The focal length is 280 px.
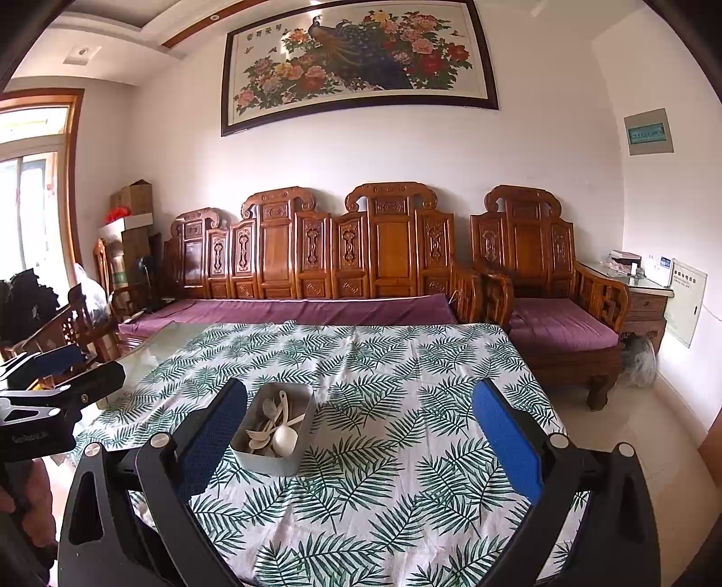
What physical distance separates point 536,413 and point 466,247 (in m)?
1.215

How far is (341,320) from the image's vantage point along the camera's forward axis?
1268mm

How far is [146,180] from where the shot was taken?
1.698 meters

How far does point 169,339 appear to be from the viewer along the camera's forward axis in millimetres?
902

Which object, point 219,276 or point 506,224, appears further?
point 219,276

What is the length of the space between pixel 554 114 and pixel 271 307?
2.164 meters

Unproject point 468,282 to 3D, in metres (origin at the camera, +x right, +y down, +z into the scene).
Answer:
(0.431, -0.089, 1.036)

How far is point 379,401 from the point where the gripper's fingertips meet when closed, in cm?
48.4

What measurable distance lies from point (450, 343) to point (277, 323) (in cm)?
82.7

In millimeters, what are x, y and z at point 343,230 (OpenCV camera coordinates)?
(-93, -431, 1560)

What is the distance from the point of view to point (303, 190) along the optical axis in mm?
1547

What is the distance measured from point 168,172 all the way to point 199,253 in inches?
31.07

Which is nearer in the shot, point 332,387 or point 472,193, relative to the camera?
point 332,387

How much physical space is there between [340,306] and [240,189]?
1.064 m

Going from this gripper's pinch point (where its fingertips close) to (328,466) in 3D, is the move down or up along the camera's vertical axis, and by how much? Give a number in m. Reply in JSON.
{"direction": "down", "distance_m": 0.241}

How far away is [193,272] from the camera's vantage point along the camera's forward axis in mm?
1776

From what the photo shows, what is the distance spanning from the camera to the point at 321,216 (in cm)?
156.8

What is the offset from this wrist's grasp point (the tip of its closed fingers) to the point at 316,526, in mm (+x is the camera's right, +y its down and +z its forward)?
(-63, 282, 175)

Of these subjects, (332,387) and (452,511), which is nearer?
(452,511)

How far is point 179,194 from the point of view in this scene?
5.582 feet

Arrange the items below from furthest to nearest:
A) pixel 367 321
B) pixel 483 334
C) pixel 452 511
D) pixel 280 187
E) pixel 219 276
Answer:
pixel 219 276, pixel 280 187, pixel 367 321, pixel 483 334, pixel 452 511

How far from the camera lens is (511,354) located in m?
0.700

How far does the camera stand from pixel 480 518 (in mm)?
287

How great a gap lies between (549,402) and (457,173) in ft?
4.409

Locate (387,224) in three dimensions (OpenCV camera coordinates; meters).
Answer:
(0.160, -0.451, 1.511)

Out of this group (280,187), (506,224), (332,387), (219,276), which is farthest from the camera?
(219,276)

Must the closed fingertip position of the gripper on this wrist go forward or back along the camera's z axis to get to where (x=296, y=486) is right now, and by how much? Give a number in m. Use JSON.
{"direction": "forward", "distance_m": 0.246}
